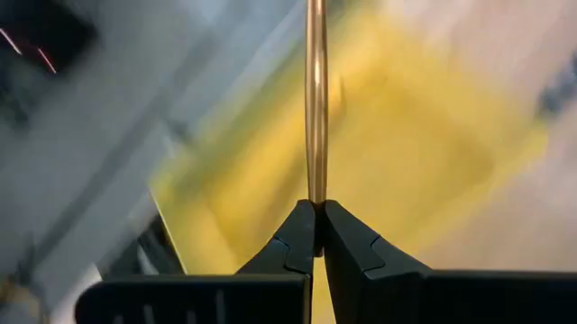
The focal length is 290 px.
Pixel (81, 200) further away than pixel (402, 27)? -> Yes.
Pixel (536, 188) further away than pixel (425, 137)? -> No.
Pixel (299, 41) further away than pixel (408, 123)? -> Yes.
